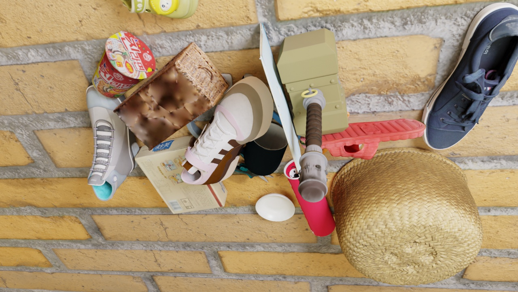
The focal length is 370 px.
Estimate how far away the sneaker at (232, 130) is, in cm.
74.3
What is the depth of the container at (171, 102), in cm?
73.3
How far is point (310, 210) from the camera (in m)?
0.884
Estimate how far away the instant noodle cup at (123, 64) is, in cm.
74.1
